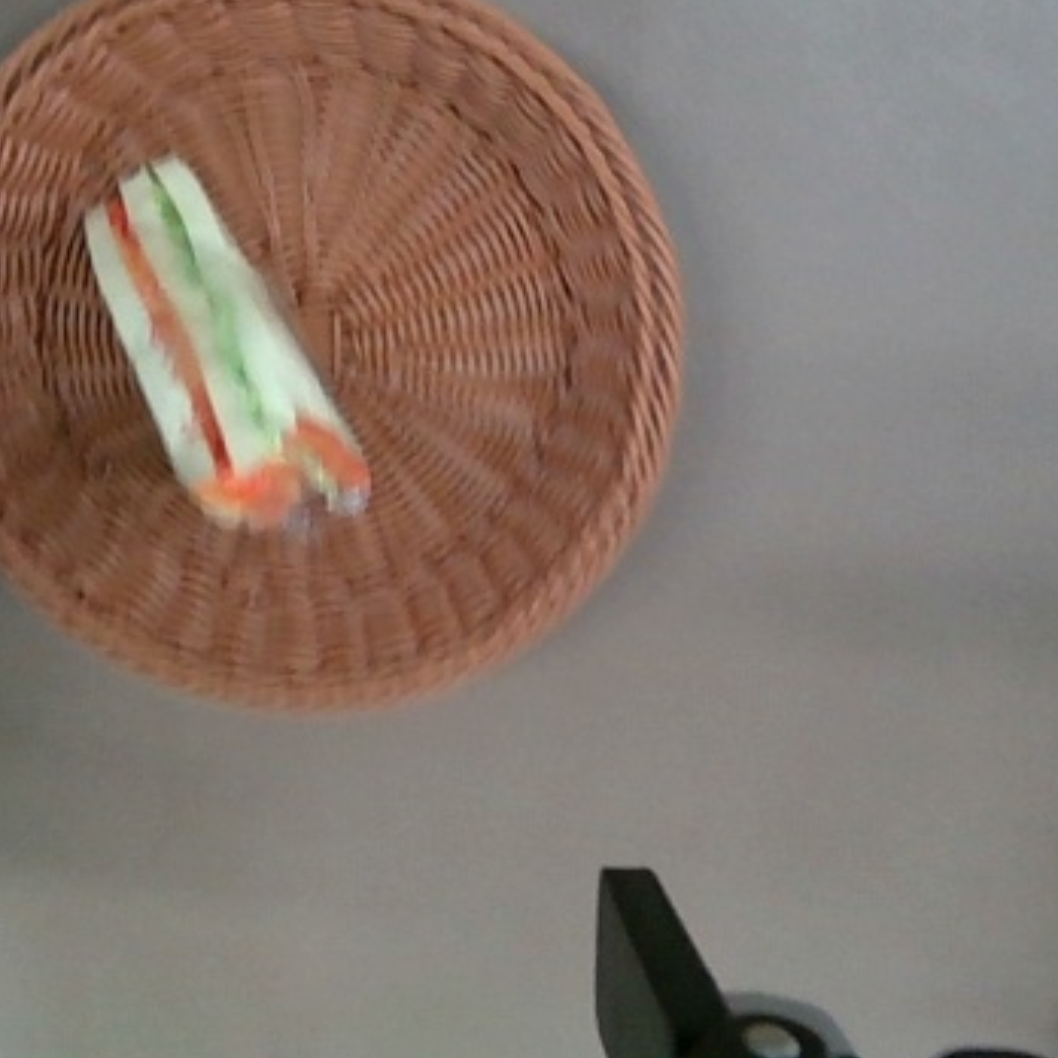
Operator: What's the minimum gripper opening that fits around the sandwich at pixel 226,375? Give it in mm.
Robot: 55
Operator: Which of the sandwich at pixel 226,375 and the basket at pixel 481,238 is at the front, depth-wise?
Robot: sandwich
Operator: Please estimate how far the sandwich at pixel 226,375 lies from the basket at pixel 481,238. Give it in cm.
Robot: 13.5
